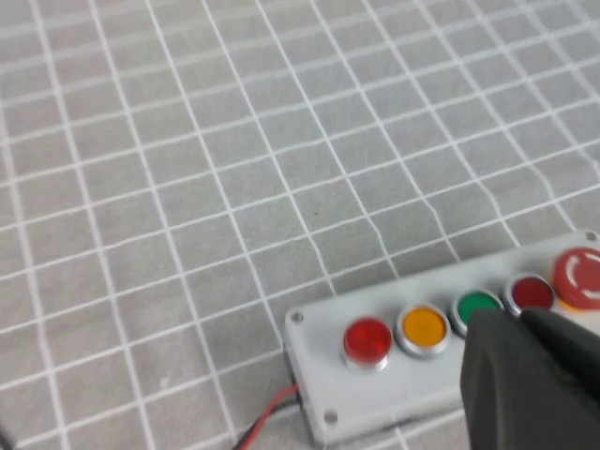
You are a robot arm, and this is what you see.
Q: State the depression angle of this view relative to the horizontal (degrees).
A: 60
